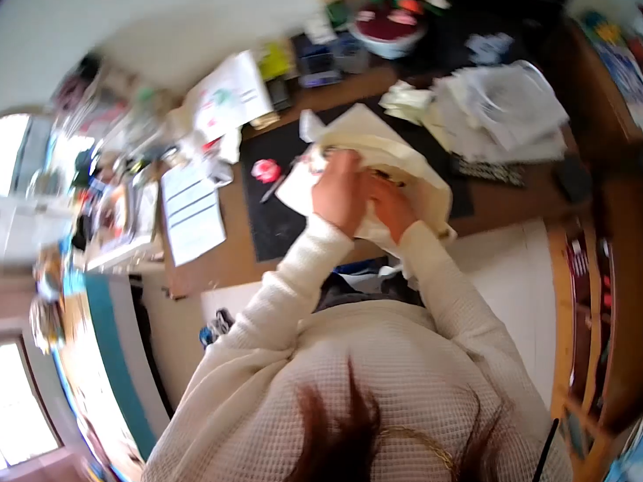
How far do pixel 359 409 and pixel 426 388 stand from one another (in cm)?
6.7

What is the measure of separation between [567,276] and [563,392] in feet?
2.117

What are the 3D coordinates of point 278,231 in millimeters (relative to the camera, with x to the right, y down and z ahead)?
(-95, -21, 596)

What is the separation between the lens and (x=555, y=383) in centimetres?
84.4

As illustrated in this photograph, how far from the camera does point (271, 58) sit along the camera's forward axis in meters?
0.568

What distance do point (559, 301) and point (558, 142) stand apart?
97.4 cm

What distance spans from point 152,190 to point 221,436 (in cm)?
79.6

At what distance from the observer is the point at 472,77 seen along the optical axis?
17.16 inches

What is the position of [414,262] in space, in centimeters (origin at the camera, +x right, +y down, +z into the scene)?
(14.5, 3.3, 40.3)

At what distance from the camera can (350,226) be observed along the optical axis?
32.2cm

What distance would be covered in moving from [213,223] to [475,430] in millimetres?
687

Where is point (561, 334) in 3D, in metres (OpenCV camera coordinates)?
(1.209, 0.475, 0.892)

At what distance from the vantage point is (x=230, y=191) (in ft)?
2.146

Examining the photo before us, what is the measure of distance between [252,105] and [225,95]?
0.088m

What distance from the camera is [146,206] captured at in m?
0.732

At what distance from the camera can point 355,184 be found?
312 mm

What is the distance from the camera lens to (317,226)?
0.333m

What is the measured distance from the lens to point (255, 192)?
629 mm
